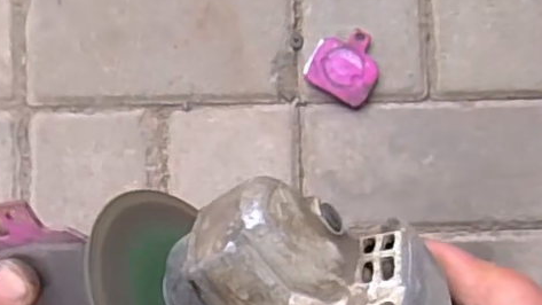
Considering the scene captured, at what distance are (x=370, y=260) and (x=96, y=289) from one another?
0.310 ft

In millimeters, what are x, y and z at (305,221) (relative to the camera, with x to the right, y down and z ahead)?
(12, 24, 239)

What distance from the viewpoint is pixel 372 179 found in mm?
508

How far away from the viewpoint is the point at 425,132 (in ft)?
1.67

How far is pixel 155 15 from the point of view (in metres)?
0.50

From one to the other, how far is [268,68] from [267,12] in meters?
0.04

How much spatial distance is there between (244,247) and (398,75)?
32.0cm

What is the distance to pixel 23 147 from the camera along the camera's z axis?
496mm

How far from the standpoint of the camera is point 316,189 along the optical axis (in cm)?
50.6

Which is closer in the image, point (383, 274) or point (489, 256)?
point (383, 274)

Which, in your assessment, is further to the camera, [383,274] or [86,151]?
[86,151]

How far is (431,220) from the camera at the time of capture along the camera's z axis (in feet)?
1.67

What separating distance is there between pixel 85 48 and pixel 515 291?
0.36 m

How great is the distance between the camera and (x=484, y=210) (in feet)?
1.66

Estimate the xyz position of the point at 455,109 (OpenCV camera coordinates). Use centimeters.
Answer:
(13.8, -3.2, 51.1)

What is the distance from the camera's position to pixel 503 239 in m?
0.50

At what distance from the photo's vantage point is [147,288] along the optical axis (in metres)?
0.25

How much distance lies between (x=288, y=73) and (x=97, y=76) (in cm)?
13.9

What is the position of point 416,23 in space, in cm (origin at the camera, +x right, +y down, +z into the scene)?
(11.0, -9.7, 51.9)

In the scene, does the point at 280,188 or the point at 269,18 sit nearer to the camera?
the point at 280,188

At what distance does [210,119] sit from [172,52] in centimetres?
5.6
